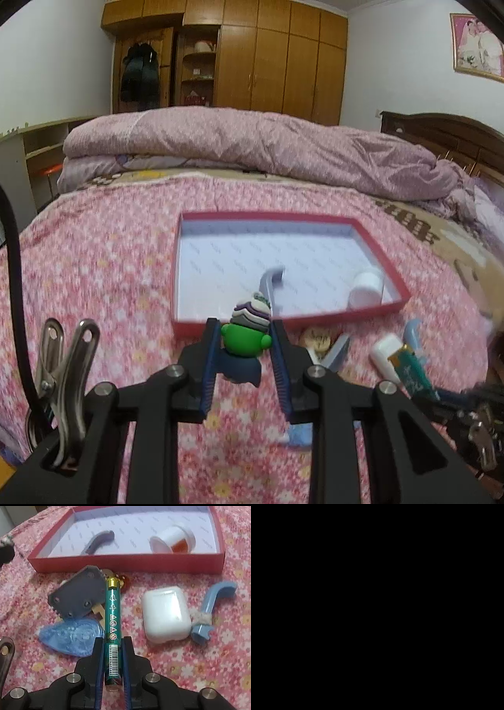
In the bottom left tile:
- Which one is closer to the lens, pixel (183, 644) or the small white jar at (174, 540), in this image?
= pixel (183, 644)
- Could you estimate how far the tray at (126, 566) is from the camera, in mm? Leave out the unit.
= 217
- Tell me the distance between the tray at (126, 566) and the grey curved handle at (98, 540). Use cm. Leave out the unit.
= 8.3
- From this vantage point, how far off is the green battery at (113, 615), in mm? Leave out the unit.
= 122
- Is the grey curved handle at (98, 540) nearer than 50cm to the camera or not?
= Yep.
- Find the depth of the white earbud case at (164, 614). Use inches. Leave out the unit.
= 6.2
